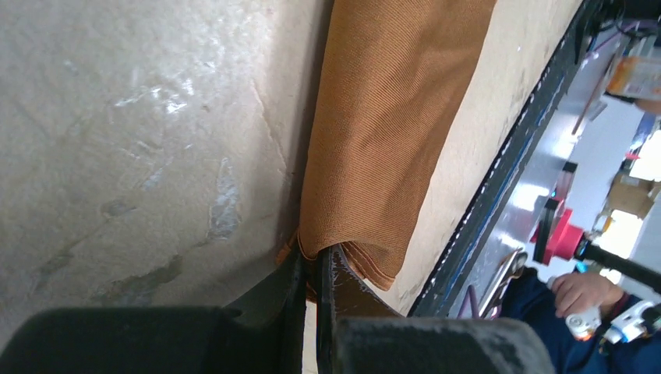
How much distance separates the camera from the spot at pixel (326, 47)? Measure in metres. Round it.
0.11 m
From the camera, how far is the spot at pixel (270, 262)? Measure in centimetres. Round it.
14 cm
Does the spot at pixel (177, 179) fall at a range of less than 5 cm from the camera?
nope
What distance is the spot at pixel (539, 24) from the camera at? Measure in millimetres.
308 mm
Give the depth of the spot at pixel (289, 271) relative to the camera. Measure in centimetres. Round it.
11 cm
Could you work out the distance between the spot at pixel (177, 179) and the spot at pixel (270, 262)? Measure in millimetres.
58 mm
